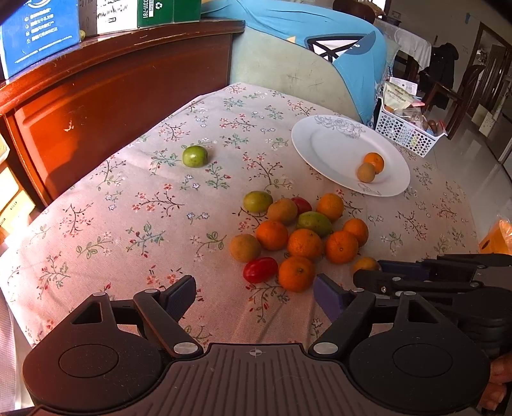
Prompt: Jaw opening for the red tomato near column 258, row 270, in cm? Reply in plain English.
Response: To fit around the red tomato near column 258, row 270, the fingers should spread 2.0 cm.

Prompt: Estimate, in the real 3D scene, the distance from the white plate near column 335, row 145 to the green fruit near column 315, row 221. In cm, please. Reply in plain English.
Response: The real-world distance between the white plate near column 335, row 145 and the green fruit near column 315, row 221 is approximately 19.1 cm.

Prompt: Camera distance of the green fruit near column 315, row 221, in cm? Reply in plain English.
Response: The depth of the green fruit near column 315, row 221 is 23.0 cm.

